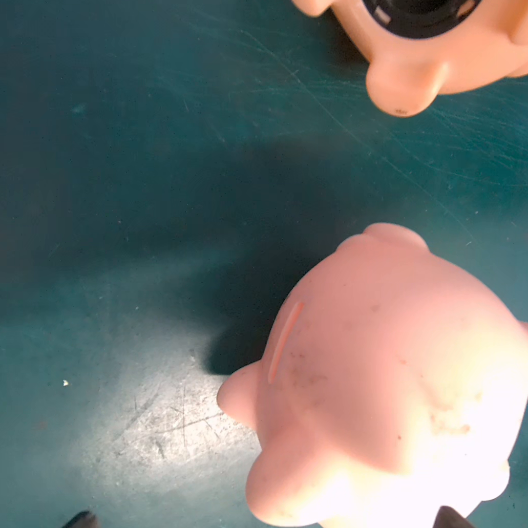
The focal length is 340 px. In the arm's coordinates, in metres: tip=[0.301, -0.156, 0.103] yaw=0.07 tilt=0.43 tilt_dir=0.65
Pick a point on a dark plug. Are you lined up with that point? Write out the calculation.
Dark plug: pixel (415, 8)
Spot straight below the gripper: (217, 404)
Offset right in the picture ≈ 0.074 m
Offset up in the picture ≈ 0.140 m
Picture right, in the arm's axes = (cos(yaw), sin(yaw)) = (cos(0.07), sin(0.07)) = (0.998, 0.070)
Picture up, in the arm's axes = (-sin(yaw), cos(yaw)) = (-0.070, 0.998)
Move = offset right × picture right + offset up × picture up = 0.074 × (0.998, 0.070) + 0.140 × (-0.070, 0.998) = (0.064, 0.145) m
New position = tip + move = (0.301, -0.156) + (0.064, 0.145) = (0.365, -0.011) m
Length of the move = √(0.064² + 0.145²) = 0.158 m
Lined up (within 0.02 m)? 0.158 ≥ 0.02, so no
